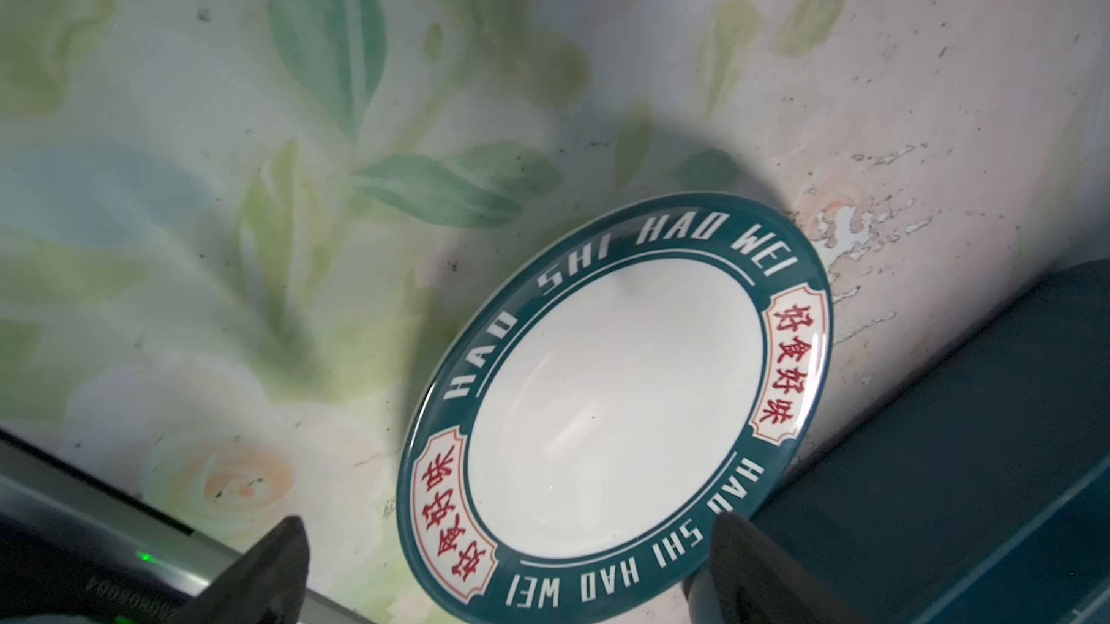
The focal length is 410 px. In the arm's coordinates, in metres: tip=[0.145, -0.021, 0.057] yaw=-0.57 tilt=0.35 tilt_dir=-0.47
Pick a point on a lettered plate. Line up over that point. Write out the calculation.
Lettered plate: at (622, 394)
Going straight down, the gripper lands at: (460, 421)
Offset right in the picture ≈ 0.065 m
Offset up in the picture ≈ -0.013 m (measured in the arm's xy plane; from this camera angle, the point appears above the landing spot)
Picture right, in the arm's axes = (cos(yaw), sin(yaw)) = (cos(-0.57), sin(-0.57)) = (0.842, -0.540)
Picture up, in the arm's axes = (-sin(yaw), cos(yaw)) = (0.540, 0.842)
Move = offset right · picture right + offset up · picture up = 0.065 · (0.842, -0.540) + (-0.013) · (0.540, 0.842) = (0.048, -0.046) m
New position = tip + move = (0.145, -0.021) + (0.048, -0.046) = (0.193, -0.067) m
Distance to move = √(0.048² + (-0.046)²) = 0.066 m
Lined up already (within 0.02 m)? 0.066 ≥ 0.02, so no
